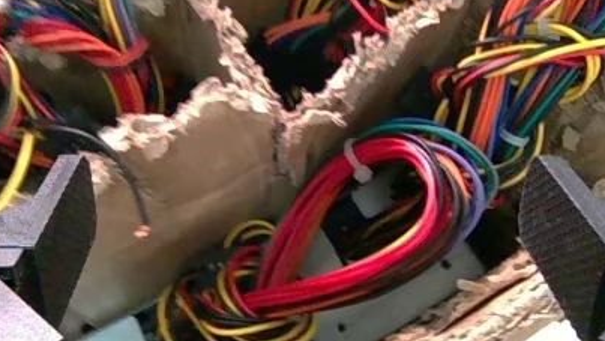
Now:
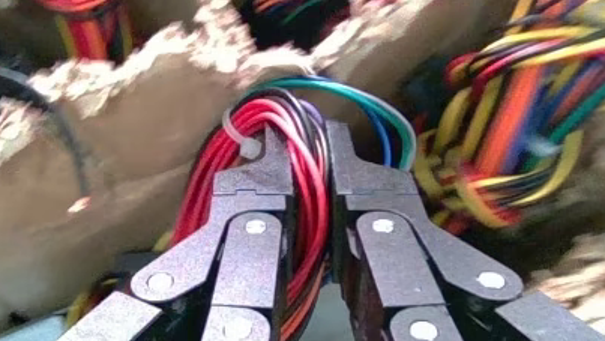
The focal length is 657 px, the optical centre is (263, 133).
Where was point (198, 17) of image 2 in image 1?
[222, 61]
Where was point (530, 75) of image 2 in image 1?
[499, 83]
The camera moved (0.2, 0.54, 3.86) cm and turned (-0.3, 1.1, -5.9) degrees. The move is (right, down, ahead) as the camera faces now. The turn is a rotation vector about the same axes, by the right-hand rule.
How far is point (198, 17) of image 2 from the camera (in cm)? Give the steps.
Match in image 1: (222, 61)
Lens distortion: small
With the camera's turn undone = (222, 61) rotated by (0.3, -1.1, 5.9) degrees = (217, 53)
Shift in y = 53 - 17 = 36 px
Pixels from centre = 53 - 133 = -80 px
Depth = (focal length * move down - pixels from centre * move ahead) / shift = (657 * 0.54 - (-80) * 3.86) / 36 = (354.78 - (-308.8)) / 36 = 663.58 / 36 = 18.4 cm
